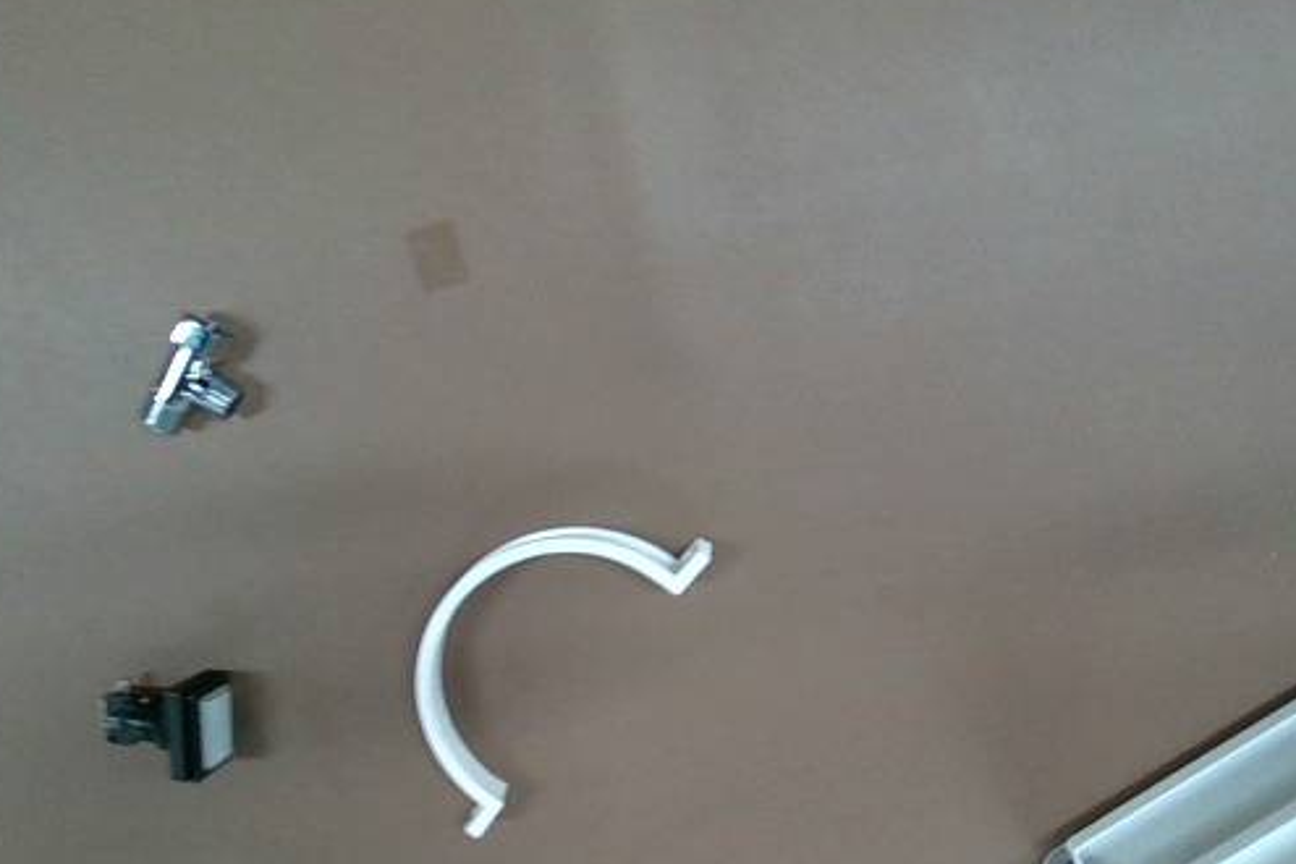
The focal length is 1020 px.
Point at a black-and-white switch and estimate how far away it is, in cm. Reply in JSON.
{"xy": [174, 723], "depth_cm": 50.3}
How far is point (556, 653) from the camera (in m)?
0.533
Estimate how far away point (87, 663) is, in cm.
52.4
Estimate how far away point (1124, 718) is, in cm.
55.4
